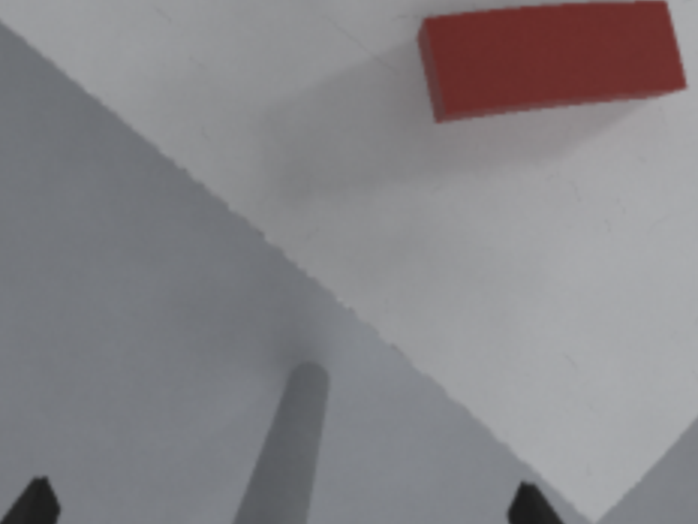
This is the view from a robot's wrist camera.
### What's the range from the camera to the point at (25,19)? Answer in a sentence.
In this image, the depth of the point at (25,19) is roughly 24.2 centimeters.

### The point at (76,377) and the block at (549,58): which one is nearer to the camera? Answer in a sentence.
Checking the point at (76,377) against the block at (549,58), the one with less depth is the block at (549,58).

### Going by depth from the camera, is the point at (275,82) the nearer one relative to the point at (166,266)? Answer yes or no.
Yes

### I need to know if the point at (585,408) is closer than 10 centimeters to the camera. Answer yes or no.
No

### how far between the point at (395,299) and the block at (549,58)
Answer in a sentence.
The distance separating the point at (395,299) and the block at (549,58) is roughly 12.9 centimeters.

### how far away is the point at (395,299) from the camera in this shot
Answer in a sentence.
The depth of the point at (395,299) is 25.8 centimeters.

